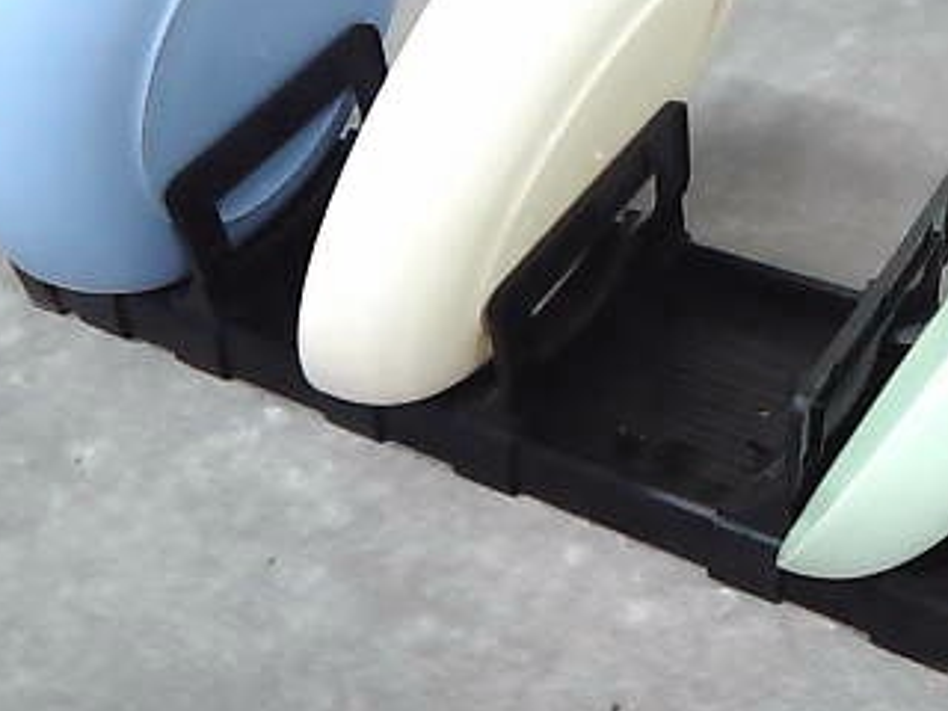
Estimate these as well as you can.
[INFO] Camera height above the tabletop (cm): 31.4
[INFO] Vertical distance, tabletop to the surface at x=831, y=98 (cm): 0.0
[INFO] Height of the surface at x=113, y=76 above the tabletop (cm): 12.7
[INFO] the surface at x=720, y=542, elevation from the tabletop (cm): 1.5
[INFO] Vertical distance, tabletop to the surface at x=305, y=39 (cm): 8.7
